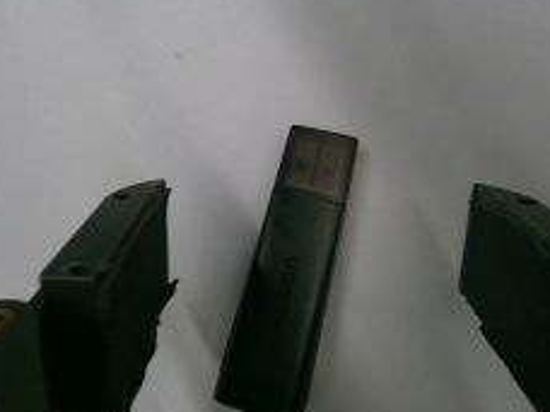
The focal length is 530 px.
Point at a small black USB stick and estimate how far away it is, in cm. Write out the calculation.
Pixel: (264, 384)
Edge pixels: (251, 264), (328, 281)
Span in the image = sqrt((328 - 251)^2 + (281 - 264)^2) = 79 px
Physical span: about 1.6 cm
Depth = focal length * physical span / span in the image = 530 * 1.6 / 79 = 10.7 cm
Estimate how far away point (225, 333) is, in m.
0.114
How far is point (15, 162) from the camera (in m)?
0.130
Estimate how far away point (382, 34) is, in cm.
13.2
